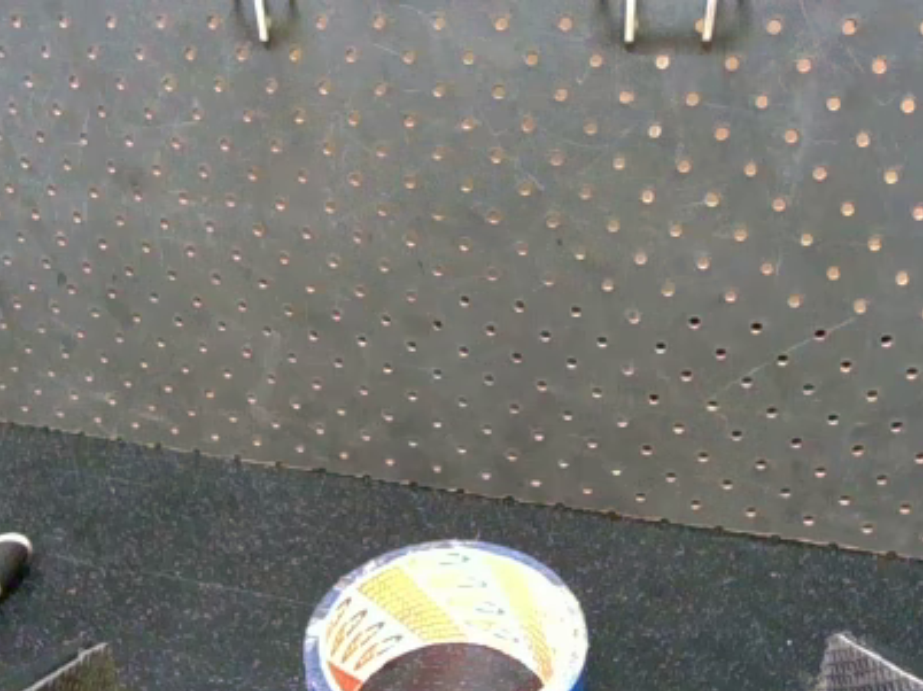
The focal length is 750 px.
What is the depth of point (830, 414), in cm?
32.6
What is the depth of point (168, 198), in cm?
36.7
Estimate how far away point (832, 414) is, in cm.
32.6
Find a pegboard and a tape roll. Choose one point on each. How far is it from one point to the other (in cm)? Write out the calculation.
Pegboard: pixel (761, 283), depth ≈ 31.1 cm
Tape roll: pixel (444, 639), depth ≈ 30.0 cm
Difference across the image ≈ 19.5 cm
Depth difference = 31.1 − 30.0 = 1.1 cm
Distance = √(difference across the image² + depth difference²) = √(19.5² + 1.1²) = 19.5 cm
